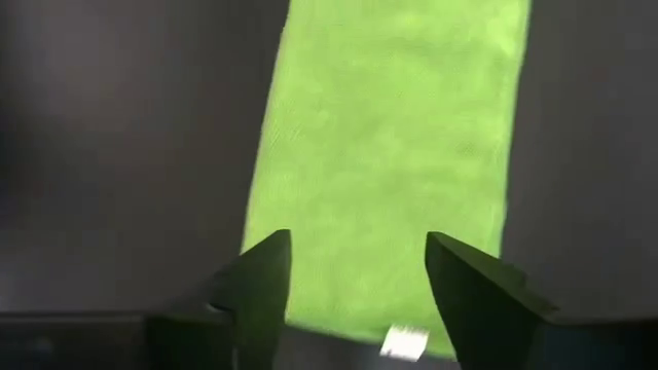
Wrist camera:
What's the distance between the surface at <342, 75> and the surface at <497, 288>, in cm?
about 16.9cm
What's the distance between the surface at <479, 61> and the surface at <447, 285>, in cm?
about 16.8cm
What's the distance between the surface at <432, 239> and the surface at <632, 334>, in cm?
about 5.9cm
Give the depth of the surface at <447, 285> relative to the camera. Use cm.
about 8.9cm
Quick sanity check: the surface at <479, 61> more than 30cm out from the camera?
no
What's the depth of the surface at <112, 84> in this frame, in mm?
about 227mm
